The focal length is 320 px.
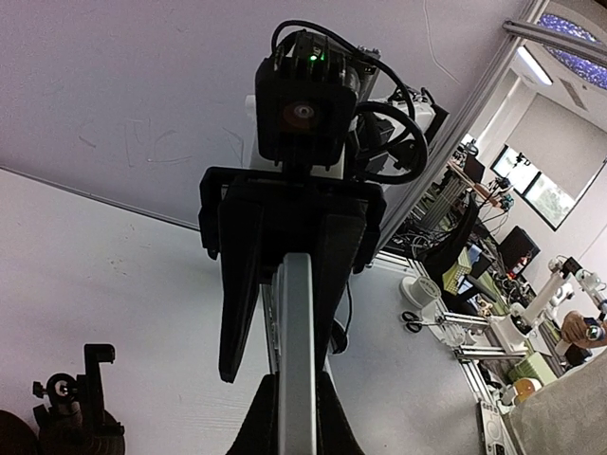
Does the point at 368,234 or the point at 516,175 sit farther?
the point at 516,175

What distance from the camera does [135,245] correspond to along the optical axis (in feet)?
1.877

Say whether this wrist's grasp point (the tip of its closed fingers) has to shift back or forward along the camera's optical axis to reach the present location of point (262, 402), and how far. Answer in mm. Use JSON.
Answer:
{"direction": "back", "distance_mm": 19}

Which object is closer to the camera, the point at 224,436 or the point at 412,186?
the point at 224,436

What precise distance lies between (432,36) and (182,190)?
0.626 meters

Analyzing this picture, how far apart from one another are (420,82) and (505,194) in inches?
95.97

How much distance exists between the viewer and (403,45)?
1.828ft

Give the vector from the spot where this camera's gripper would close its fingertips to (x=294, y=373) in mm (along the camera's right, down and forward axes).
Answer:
(0, -18, -25)

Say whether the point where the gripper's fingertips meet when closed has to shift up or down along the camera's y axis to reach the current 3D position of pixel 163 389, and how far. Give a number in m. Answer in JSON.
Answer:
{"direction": "down", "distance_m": 0.186}

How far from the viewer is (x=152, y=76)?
1.698 ft

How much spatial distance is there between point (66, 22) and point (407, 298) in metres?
1.028

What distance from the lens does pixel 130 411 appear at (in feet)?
1.126

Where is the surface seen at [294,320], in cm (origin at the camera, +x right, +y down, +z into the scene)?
(0.0, 2.5, 7.9)

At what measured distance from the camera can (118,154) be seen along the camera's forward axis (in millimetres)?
592

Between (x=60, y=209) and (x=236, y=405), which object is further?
(x=60, y=209)

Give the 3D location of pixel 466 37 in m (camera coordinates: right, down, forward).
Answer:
(0.372, -0.401, 0.555)

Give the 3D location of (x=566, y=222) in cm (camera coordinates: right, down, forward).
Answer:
(427.0, 0.5, 383.4)

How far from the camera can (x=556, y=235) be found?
3969 mm

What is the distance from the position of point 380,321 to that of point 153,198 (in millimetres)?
595

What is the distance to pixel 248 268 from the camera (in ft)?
0.460

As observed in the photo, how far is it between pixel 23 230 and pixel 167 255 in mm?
296

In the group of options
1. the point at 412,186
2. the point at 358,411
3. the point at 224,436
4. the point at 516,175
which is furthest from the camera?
the point at 516,175

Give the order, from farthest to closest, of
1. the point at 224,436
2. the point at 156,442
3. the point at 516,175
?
the point at 516,175 > the point at 224,436 > the point at 156,442

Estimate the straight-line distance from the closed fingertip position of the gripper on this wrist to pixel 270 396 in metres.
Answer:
0.019

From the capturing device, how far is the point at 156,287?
528 mm

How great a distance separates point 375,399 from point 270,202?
532mm

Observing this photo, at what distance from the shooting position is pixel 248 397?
0.448 m
